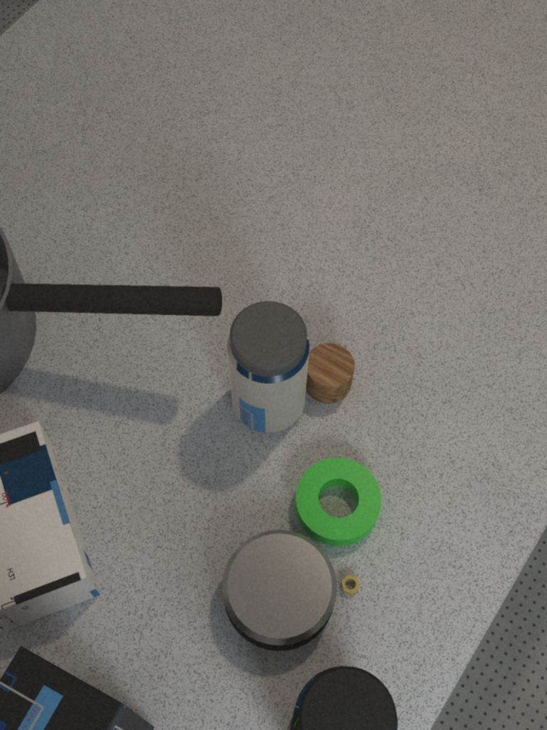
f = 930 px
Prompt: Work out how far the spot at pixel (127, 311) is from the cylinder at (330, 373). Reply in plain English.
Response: The distance is about 172 millimetres.

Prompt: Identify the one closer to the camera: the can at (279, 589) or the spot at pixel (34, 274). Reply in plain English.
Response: The can at (279, 589), by the look of it.

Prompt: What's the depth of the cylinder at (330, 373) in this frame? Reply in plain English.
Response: 761 millimetres.

